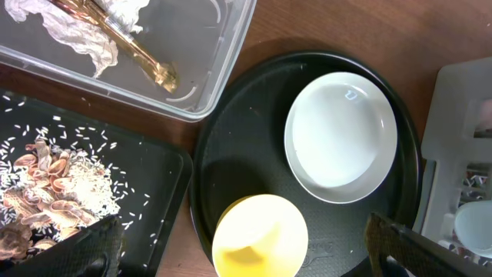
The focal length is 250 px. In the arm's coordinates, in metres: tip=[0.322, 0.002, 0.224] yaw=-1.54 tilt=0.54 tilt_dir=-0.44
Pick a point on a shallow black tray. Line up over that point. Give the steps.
Shallow black tray: at (241, 166)
Where the gripper would land: (197, 168)
Offset right in the picture ~ 0.059 m
Offset up in the picture ~ 0.000 m
Picture right, in the arm's axes = (cos(yaw), sin(yaw)) = (cos(-1.54), sin(-1.54)) = (0.031, -1.000)
Picture up, in the arm's axes = (-sin(yaw), cos(yaw)) = (1.000, 0.031)
Move = offset right * picture right + offset up * picture up = 0.059 * (0.031, -1.000) + 0.000 * (1.000, 0.031) = (0.002, -0.059) m
Target = tip + move = (0.322, 0.002) + (0.002, -0.059) = (0.324, -0.057) m
Length of the move = sqrt(0.002**2 + (-0.059)**2) = 0.059 m
Lined up already (within 0.02 m)? 0.059 >= 0.02, so no
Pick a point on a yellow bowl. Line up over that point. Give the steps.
Yellow bowl: at (260, 238)
Where the gripper would land: (197, 168)
Offset right in the picture ~ 0.085 m
Offset up in the picture ~ -0.098 m
Picture right, in the arm's axes = (cos(yaw), sin(yaw)) = (cos(-1.54), sin(-1.54)) = (0.031, -1.000)
Picture up, in the arm's axes = (-sin(yaw), cos(yaw)) = (1.000, 0.031)
Move = offset right * picture right + offset up * picture up = 0.085 * (0.031, -1.000) + (-0.098) * (1.000, 0.031) = (-0.095, -0.088) m
Target = tip + move = (0.322, 0.002) + (-0.095, -0.088) = (0.227, -0.086) m
Length of the move = sqrt((-0.095)**2 + (-0.088)**2) = 0.129 m
Lined up already (within 0.02 m)? 0.129 >= 0.02, so no
